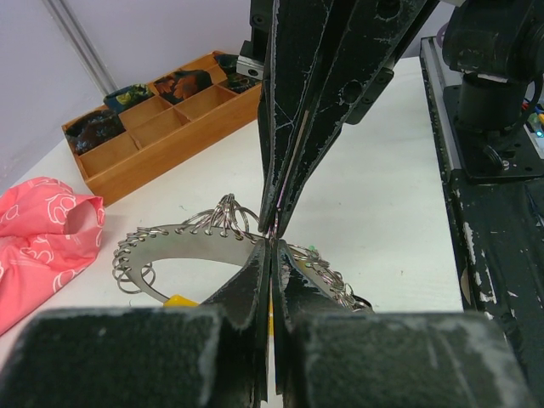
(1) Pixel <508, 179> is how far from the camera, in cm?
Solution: About 32.6 centimeters.
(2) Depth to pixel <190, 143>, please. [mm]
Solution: It's 498 millimeters away.
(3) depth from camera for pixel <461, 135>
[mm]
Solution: Approximately 383 millimeters.
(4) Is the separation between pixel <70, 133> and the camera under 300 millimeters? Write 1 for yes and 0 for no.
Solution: 0
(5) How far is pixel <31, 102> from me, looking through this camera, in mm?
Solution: Its depth is about 649 millimeters.
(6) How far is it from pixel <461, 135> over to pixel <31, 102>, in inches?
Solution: I get 29.9 inches.
